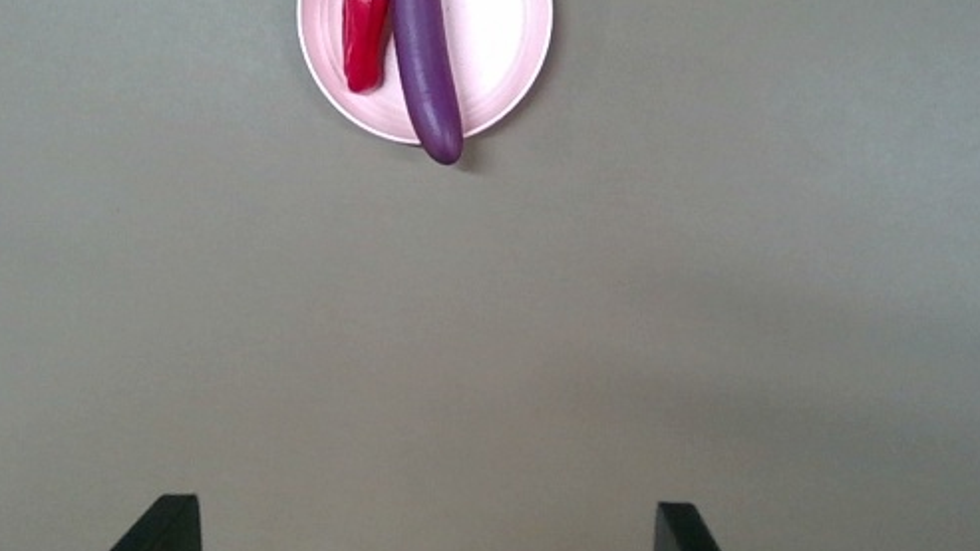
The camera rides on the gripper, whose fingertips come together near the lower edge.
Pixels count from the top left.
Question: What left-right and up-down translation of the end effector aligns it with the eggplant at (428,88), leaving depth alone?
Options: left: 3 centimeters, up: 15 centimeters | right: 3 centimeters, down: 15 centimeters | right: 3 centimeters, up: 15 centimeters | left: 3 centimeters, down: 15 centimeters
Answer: left: 3 centimeters, up: 15 centimeters

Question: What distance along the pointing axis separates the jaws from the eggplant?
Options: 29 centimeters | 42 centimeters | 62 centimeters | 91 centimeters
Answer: 42 centimeters

